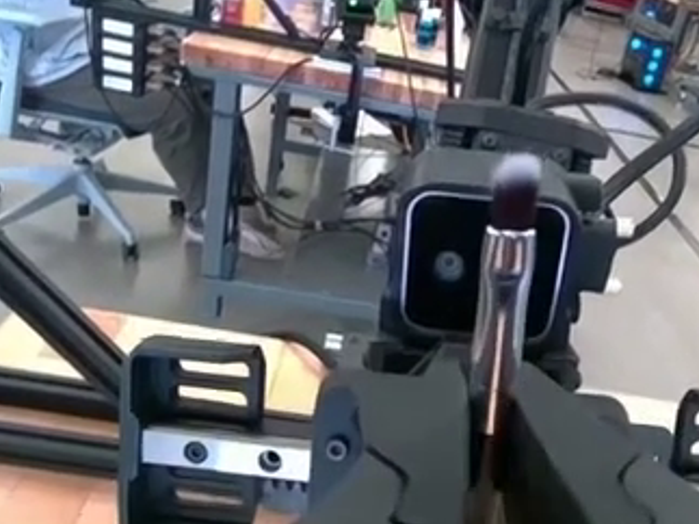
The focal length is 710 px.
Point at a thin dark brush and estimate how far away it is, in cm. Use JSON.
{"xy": [518, 169], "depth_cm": 8.8}
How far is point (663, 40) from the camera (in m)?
5.521
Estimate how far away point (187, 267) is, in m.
2.230
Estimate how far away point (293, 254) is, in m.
2.090
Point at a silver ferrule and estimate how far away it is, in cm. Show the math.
Location: (507, 245)
Edges: (489, 434), (510, 231)
Apparent size = sqrt((510 - 489)^2 + (434 - 231)^2) = 204 px
Real size: about 2.7 cm
Distance from the camera = focal length * real size / apparent size = 710 * 2.7 / 204 = 9.4 cm
